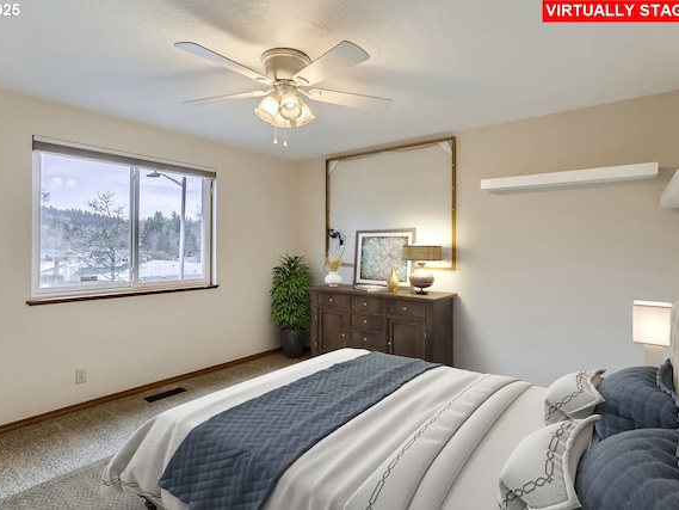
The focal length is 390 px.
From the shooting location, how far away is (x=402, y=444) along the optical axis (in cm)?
137

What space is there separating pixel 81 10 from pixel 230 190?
2503mm

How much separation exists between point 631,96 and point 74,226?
455 cm

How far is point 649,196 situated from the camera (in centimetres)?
286

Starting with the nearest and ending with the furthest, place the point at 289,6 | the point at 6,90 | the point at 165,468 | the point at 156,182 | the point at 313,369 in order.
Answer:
the point at 165,468 < the point at 289,6 < the point at 313,369 < the point at 6,90 < the point at 156,182

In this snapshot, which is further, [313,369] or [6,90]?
[6,90]

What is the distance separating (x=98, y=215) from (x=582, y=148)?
416 cm

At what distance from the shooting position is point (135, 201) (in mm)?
3648

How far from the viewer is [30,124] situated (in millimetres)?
2972

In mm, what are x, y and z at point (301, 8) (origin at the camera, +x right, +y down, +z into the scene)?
(-181, -1174, 1845)

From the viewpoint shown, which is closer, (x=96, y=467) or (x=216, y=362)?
(x=96, y=467)

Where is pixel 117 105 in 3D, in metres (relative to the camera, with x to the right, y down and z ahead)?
(-1.78, -1.20, 3.13)

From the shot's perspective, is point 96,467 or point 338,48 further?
point 96,467

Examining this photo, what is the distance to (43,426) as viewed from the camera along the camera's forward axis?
292cm

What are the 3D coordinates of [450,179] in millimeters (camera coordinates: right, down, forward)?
(1110, -749, 3821)

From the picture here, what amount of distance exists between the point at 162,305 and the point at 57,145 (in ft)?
5.27

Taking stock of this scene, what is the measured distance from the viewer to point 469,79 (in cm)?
259

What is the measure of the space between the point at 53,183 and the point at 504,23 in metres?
3.44

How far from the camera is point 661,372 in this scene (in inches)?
61.4

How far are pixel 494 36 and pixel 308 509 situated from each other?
2338mm

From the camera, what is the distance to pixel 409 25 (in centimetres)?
197

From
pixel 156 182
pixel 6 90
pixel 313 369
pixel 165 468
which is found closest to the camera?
pixel 165 468

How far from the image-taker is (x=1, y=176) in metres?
2.85
